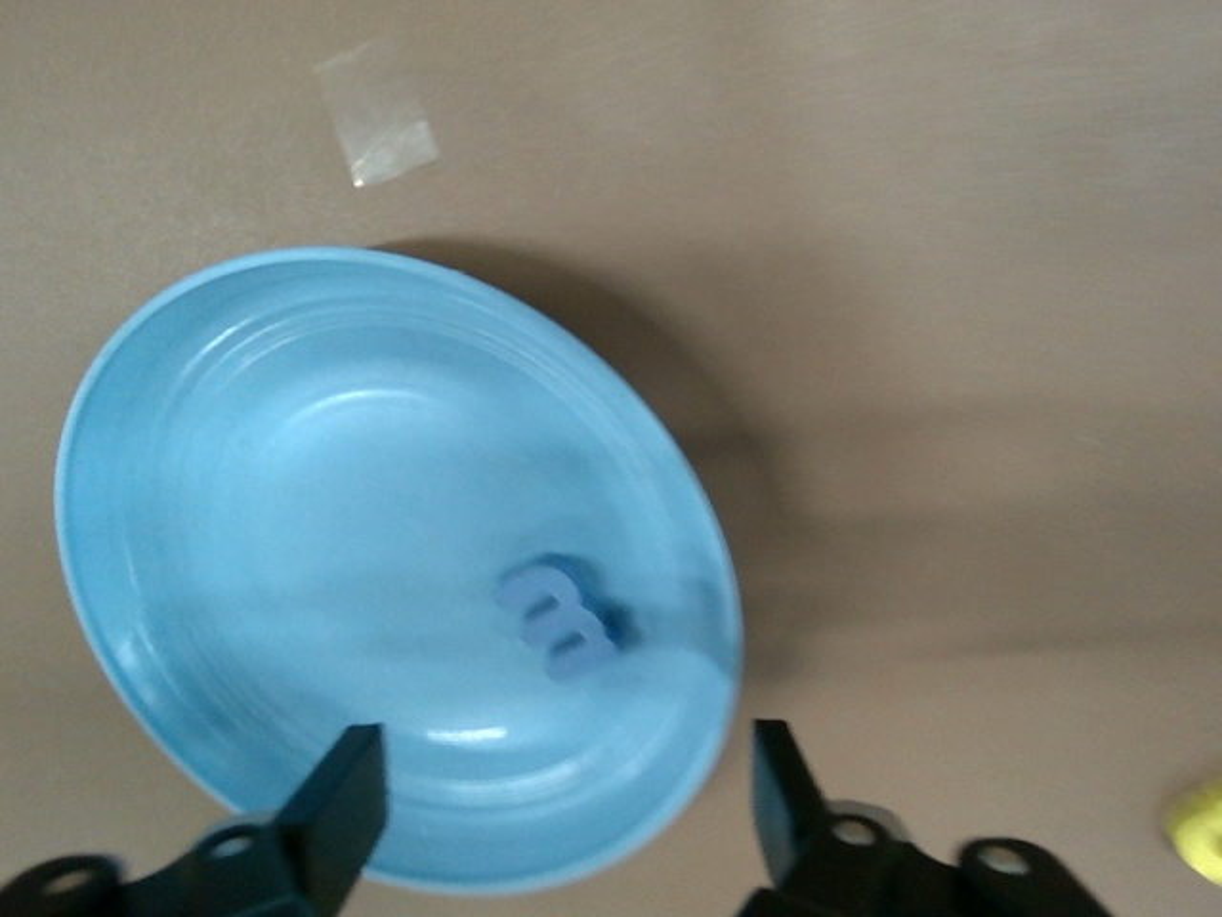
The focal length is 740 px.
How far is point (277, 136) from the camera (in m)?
0.19
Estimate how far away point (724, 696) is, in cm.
19.0
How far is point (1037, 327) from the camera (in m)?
0.17
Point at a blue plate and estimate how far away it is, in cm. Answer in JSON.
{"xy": [230, 480], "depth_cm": 22.1}
